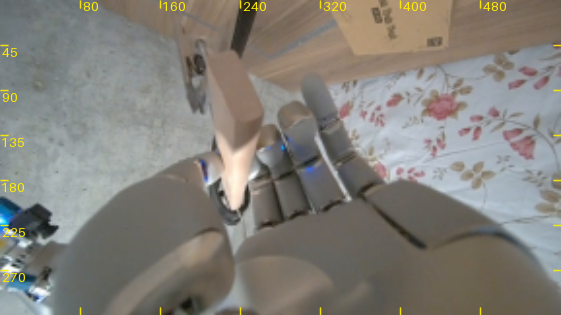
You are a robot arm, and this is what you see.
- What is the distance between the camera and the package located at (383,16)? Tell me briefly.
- Looks like 30.3 centimetres.
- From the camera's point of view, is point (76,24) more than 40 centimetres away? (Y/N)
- Y.
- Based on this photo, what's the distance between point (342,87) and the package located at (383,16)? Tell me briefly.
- Approximately 50.1 centimetres.
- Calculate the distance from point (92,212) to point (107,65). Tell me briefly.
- Best guess: 45.0 centimetres.
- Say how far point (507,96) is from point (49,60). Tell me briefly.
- 112.1 centimetres
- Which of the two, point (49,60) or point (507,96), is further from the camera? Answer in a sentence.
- That's point (49,60).
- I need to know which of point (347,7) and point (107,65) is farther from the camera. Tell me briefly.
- point (107,65)
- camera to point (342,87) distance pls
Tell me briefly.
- Looks like 79.4 centimetres.
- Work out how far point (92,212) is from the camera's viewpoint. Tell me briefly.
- Close to 68.3 centimetres.
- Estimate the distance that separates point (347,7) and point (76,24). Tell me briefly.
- roughly 78.2 centimetres
